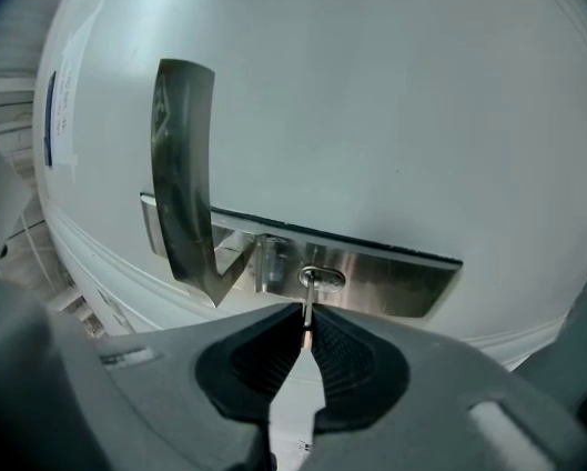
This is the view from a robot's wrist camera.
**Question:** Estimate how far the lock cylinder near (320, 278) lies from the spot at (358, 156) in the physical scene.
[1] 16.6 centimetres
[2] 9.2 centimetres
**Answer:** 2

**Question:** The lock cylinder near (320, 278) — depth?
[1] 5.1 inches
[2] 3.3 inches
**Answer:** 1

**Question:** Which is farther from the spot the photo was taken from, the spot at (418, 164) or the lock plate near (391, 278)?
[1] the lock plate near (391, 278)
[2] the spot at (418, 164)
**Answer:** 1

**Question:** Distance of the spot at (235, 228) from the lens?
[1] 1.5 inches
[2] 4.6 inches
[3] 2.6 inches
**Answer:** 2

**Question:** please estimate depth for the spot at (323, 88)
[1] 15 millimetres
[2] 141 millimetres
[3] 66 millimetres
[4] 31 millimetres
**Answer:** 3

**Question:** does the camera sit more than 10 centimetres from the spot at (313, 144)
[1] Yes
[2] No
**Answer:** 2

